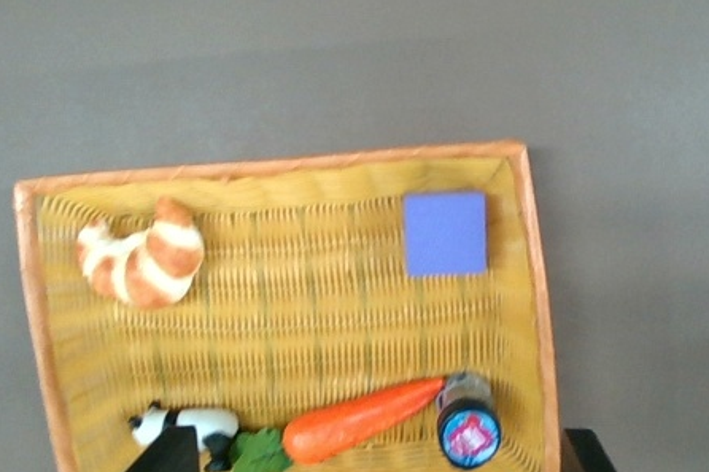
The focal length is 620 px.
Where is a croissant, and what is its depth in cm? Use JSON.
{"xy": [147, 269], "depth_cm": 47.9}
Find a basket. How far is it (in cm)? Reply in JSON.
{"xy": [302, 317], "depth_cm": 53.0}
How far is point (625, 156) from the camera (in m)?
0.527
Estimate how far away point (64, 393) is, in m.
0.486
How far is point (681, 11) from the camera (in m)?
0.518
